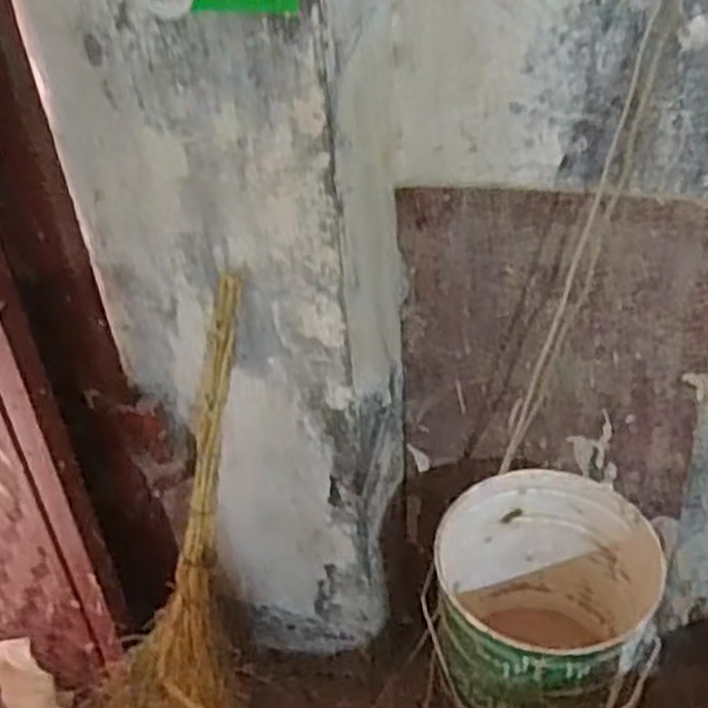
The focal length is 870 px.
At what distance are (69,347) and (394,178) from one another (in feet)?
1.746

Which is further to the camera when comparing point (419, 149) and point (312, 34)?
point (419, 149)

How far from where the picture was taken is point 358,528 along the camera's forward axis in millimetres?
1393

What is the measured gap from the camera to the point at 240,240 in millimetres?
1130

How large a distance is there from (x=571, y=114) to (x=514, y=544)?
0.651m

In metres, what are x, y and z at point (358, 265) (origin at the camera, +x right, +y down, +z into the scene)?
(0.006, -0.118, 1.144)

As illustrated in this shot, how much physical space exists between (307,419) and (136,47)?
0.563 meters

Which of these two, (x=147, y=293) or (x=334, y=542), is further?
(x=334, y=542)

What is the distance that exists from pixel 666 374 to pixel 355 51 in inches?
25.41

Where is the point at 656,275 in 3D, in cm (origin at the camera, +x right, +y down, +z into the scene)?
(41.6, -10.8, 117.8)

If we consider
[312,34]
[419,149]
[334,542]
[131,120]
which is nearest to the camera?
[312,34]

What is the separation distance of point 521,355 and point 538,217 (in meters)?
0.237

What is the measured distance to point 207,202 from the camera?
111.0cm

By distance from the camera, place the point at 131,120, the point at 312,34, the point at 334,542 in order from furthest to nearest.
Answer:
the point at 334,542 > the point at 131,120 > the point at 312,34

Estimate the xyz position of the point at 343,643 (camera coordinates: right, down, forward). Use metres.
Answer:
(-0.018, 0.515, 1.552)

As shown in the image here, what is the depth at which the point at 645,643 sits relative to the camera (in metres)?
1.120

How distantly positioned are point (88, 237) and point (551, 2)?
682 mm

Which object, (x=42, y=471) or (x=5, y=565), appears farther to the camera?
(x=5, y=565)

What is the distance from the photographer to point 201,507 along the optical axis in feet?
4.125

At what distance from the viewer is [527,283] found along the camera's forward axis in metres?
1.263

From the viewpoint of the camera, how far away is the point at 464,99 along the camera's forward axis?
113.6 centimetres

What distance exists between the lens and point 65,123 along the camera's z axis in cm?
110.0

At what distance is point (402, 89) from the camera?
114.7cm
